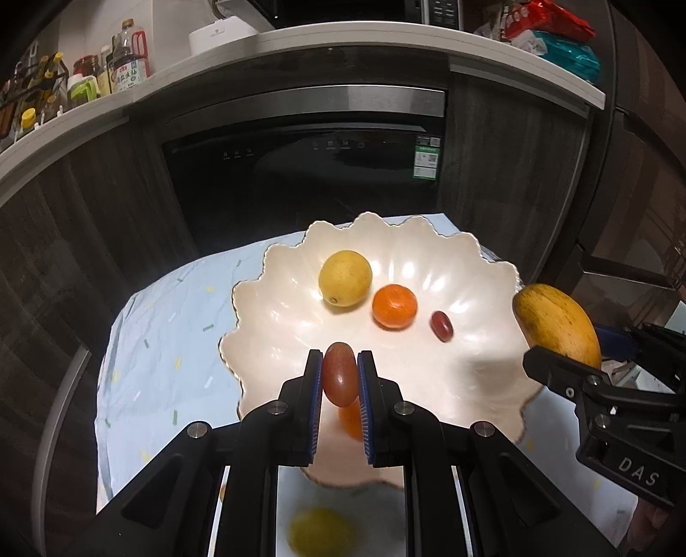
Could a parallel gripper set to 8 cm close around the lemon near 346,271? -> yes
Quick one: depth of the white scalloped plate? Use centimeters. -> ~21.3 cm
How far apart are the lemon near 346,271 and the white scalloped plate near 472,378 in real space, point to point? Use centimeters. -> ~15.9 cm
